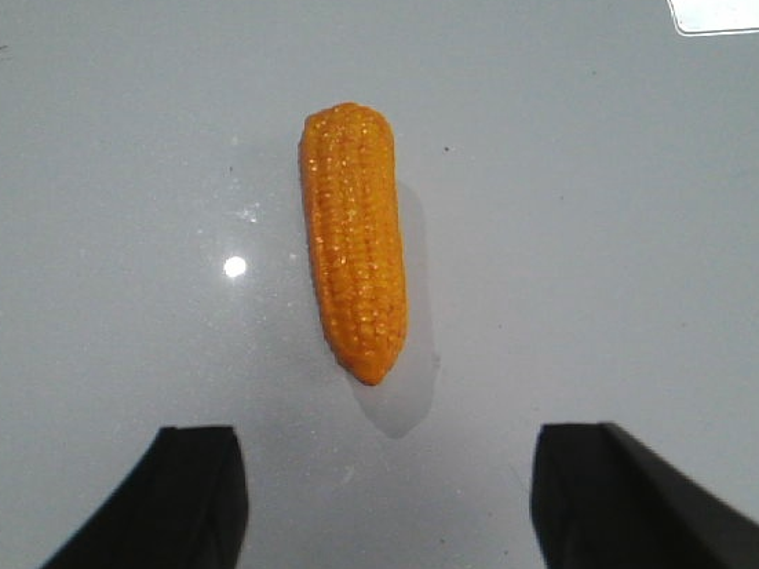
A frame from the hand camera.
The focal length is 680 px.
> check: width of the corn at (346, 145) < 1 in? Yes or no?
No
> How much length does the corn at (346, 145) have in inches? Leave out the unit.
5.1
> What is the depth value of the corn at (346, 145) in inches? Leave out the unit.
11.9
